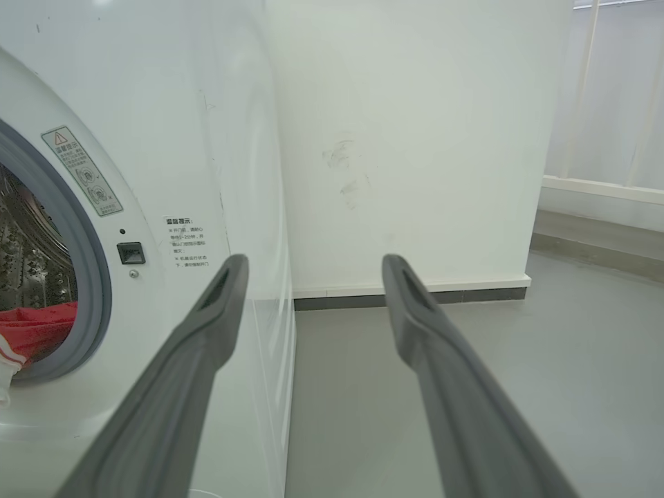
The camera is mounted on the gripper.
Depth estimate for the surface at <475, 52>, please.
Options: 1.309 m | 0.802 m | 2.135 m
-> 0.802 m
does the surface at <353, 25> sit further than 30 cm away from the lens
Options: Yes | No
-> Yes
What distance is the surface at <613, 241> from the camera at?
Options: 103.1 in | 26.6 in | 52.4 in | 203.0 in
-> 52.4 in
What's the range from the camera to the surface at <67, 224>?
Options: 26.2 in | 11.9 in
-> 11.9 in
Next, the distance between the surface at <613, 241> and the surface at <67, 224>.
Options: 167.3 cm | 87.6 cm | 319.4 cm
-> 167.3 cm
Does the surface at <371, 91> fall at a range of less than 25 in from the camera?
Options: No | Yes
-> No
